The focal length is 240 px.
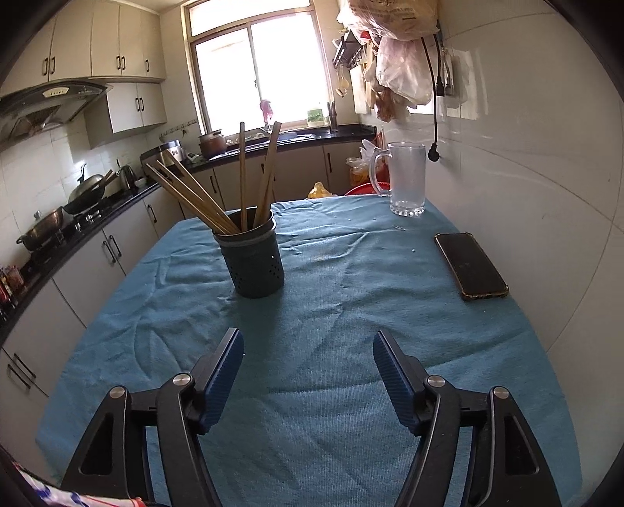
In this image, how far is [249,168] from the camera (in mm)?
1422

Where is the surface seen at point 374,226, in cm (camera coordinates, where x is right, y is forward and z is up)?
(12.9, 44.4, 8.4)

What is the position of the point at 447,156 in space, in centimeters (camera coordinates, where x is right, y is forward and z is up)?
(39.7, 54.1, 32.3)

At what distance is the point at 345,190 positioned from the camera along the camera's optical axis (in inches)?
58.77

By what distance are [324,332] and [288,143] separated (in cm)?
137.4

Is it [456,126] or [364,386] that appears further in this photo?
[456,126]

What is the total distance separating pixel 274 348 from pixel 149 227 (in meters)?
1.398

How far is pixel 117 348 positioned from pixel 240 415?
0.780 feet

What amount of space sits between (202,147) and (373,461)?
209.2cm

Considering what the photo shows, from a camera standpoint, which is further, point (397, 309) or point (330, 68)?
point (330, 68)

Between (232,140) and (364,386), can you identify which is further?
(232,140)

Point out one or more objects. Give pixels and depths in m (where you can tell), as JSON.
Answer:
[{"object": "clear glass mug", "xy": [406, 179]}, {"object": "blue tablecloth", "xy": [332, 312], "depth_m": 0.285}, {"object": "black phone", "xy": [470, 265], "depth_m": 0.296}, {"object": "dark perforated utensil holder", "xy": [254, 259], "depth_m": 0.290}]

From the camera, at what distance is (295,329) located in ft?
0.890

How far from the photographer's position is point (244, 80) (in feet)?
5.075

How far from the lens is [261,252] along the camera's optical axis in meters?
0.289

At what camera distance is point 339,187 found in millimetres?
1483

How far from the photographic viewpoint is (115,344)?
269mm

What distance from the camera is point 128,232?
1041mm
